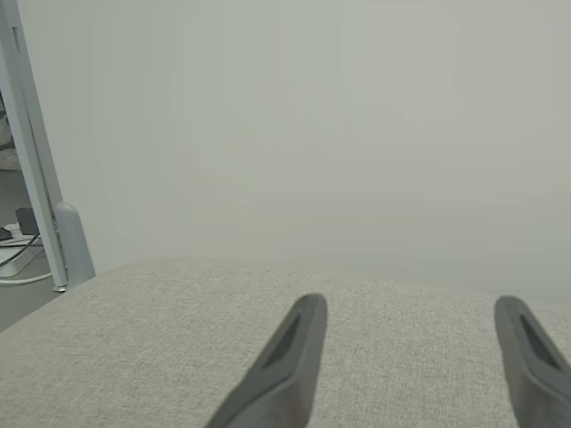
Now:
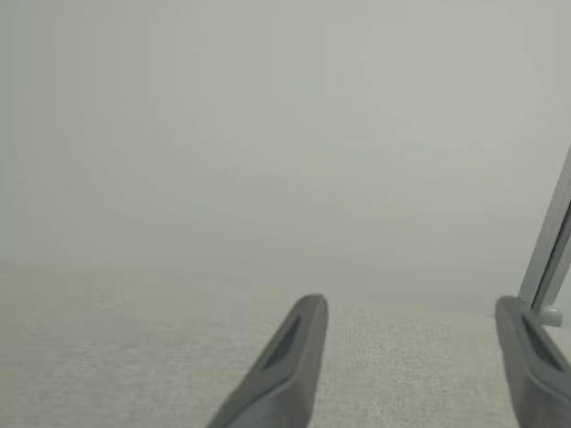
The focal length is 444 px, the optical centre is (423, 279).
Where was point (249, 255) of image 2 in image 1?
[386, 251]
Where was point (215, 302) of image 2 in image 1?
[389, 296]
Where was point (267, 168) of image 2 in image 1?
[406, 167]
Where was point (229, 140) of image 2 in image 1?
[372, 141]
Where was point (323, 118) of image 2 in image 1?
[462, 115]
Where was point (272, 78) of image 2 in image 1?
[415, 79]
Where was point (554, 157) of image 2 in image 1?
out of view
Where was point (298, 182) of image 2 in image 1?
[435, 180]
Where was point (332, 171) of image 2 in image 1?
[469, 168]
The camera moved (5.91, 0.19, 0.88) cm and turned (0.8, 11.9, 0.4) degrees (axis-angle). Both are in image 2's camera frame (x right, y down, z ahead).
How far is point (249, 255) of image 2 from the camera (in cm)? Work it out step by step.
In image 1: (386, 251)
Lens distortion: small
Without the rotation = (386, 251) rotated by (-0.8, -11.9, -0.4) degrees = (290, 257)
Parallax in x = 290 - 249 = 41 px
Pixels from centre = 290 - 423 = -133 px
Depth = (focal length * move right - pixels from centre * move ahead) / parallax = (444 * 5.91 - (-133) * 0.88) / 41 = (2624.04 - (-117.04)) / 41 = 2741.08 / 41 = 66.9 cm
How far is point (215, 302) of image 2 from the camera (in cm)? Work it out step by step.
In image 1: (389, 296)
Lens distortion: small
Without the rotation = (389, 296) rotated by (-0.8, -11.9, -0.4) degrees = (293, 304)
Parallax in x = 293 - 215 = 78 px
Pixels from centre = 293 - 423 = -130 px
Depth = (focal length * move right - pixels from centre * move ahead) / parallax = (444 * 5.91 - (-130) * 0.88) / 78 = (2624.04 - (-114.4)) / 78 = 2738.44 / 78 = 35.1 cm
